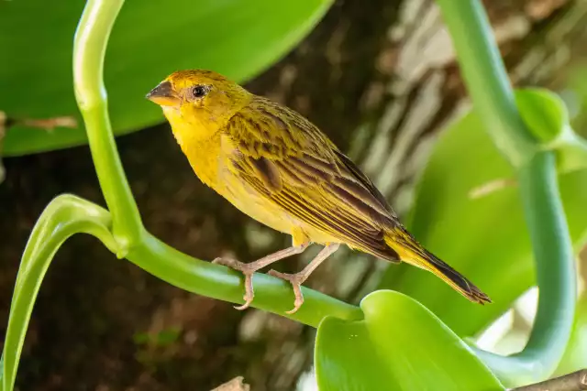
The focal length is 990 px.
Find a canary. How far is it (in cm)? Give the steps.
Position in the image: (287, 178)
Endpoints: (155, 87), (488, 301)
Size in the image = sqrt((488 - 155)^2 + (301 - 87)^2) = 396 px
Real size: about 12.5 cm
Depth = focal length * real size / size in the image = 990 * 12.5 / 396 = 31.2 cm
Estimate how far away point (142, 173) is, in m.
0.384
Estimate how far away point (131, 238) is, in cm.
26.2
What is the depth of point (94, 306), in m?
0.367
